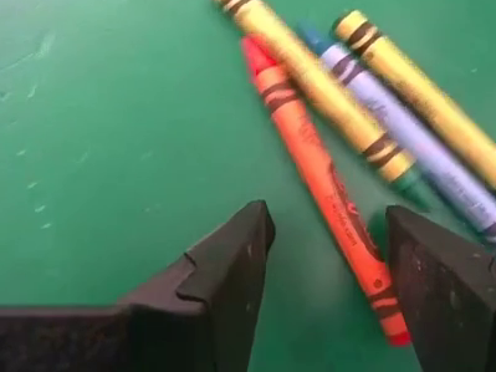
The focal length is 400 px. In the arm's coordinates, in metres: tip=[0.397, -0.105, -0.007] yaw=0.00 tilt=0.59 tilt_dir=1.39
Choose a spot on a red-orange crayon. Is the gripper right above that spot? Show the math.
Red-orange crayon: at (322, 178)
Spot straight below the gripper: (326, 221)
Gap right in the picture: about -0.003 m
Gap up in the picture: about 0.010 m
Picture right, in the arm's axes = (cos(yaw), sin(yaw)) = (cos(0.00), sin(0.00)) = (1.000, 0.000)
Picture up, in the arm's axes = (-sin(yaw), cos(yaw)) = (0.000, 1.000)
Move = gap right * picture right + gap up * picture up = -0.003 * (1.000, 0.000) + 0.010 * (0.000, 1.000) = (-0.003, 0.010) m
Goal = tip + move = (0.397, -0.105) + (-0.003, 0.010) = (0.394, -0.095) m
Distance to move = sqrt((-0.003)^2 + 0.010^2) = 0.010 m
Lined up (within 0.02 m)? 0.010 < 0.02, so yes
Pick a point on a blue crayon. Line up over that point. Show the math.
Blue crayon: at (423, 154)
Spot straight below the gripper: (326, 221)
Gap right in the picture: about 0.024 m
Gap up in the picture: about 0.017 m
Picture right, in the arm's axes = (cos(yaw), sin(yaw)) = (cos(0.00), sin(0.00)) = (1.000, 0.000)
Picture up, in the arm's axes = (-sin(yaw), cos(yaw)) = (0.000, 1.000)
Move = gap right * picture right + gap up * picture up = 0.024 * (1.000, 0.000) + 0.017 * (0.000, 1.000) = (0.024, 0.017) m
Goal = tip + move = (0.397, -0.105) + (0.024, 0.017) = (0.421, -0.088) m
Distance to move = sqrt(0.024^2 + 0.017^2) = 0.029 m
Already lined up (within 0.02 m)? 0.029 >= 0.02, so no
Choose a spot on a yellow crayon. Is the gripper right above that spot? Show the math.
Yellow crayon: at (311, 81)
Spot straight below the gripper: (326, 221)
Gap right in the picture: about -0.005 m
Gap up in the picture: about 0.037 m
Picture right, in the arm's axes = (cos(yaw), sin(yaw)) = (cos(0.00), sin(0.00)) = (1.000, 0.000)
Picture up, in the arm's axes = (-sin(yaw), cos(yaw)) = (0.000, 1.000)
Move = gap right * picture right + gap up * picture up = -0.005 * (1.000, 0.000) + 0.037 * (0.000, 1.000) = (-0.005, 0.037) m
Goal = tip + move = (0.397, -0.105) + (-0.005, 0.037) = (0.392, -0.068) m
Distance to move = sqrt((-0.005)^2 + 0.037^2) = 0.037 m
Lined up (within 0.02 m)? 0.037 >= 0.02, so no
